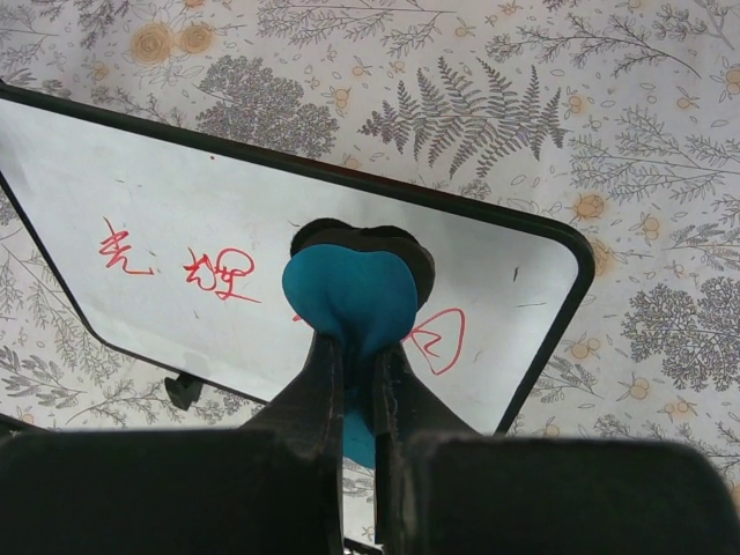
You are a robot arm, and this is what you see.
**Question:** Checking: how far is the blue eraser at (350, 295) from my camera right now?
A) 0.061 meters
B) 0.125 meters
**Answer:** B

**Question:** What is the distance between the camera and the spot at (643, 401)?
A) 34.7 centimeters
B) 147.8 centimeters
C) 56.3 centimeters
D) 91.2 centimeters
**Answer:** A

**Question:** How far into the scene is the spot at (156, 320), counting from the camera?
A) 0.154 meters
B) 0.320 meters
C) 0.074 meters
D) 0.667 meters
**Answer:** B

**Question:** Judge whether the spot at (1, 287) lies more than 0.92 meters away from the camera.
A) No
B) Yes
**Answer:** A

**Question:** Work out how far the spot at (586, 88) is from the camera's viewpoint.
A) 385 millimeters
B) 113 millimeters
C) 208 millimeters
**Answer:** A

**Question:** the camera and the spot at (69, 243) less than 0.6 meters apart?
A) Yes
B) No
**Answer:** A

